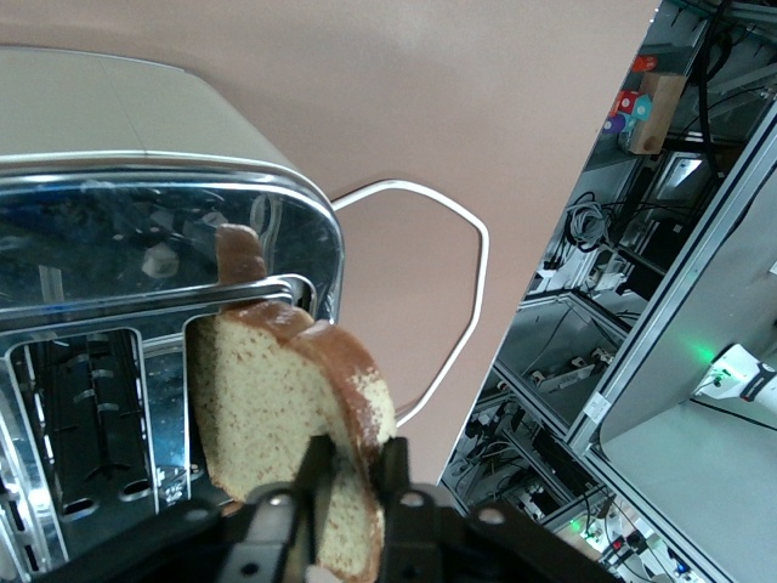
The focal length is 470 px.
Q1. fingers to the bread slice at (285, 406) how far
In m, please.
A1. Roughly 0.034 m

